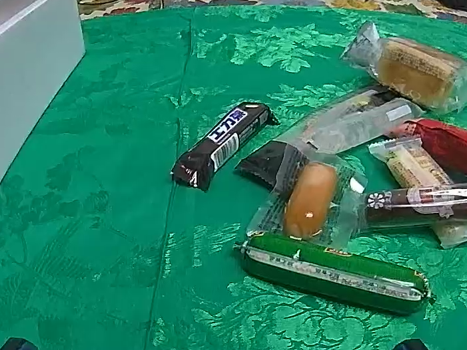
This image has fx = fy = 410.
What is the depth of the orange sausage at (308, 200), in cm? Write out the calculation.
Actual span ≈ 2.5 cm
Endpoints: (290, 194), (329, 207)
Span in pixels = √((329 − 290)² + (207 − 194)²) = 41 px
Depth = focal length × actual span / span in pixels = 410 × 2.5 / 41 = 25.0 cm
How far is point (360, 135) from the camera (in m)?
0.283
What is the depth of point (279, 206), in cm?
24.8
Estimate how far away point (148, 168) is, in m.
0.292
